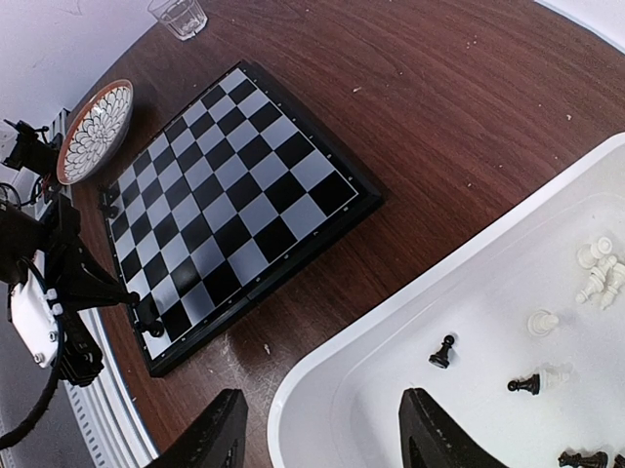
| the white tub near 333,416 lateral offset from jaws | Right by 0.9 centimetres. |
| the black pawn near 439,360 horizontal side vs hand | Right. |
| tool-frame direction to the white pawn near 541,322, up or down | Down. |
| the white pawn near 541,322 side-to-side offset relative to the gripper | Right by 16.5 centimetres. |
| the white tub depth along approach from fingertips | 8.1 centimetres. |
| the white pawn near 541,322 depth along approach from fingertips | 9.6 centimetres. |
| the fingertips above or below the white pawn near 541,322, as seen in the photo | Below. |
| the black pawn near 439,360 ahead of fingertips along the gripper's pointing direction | 9.6 centimetres. |
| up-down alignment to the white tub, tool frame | Down by 12.4 centimetres. |
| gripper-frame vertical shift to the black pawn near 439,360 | Down by 8.3 centimetres. |
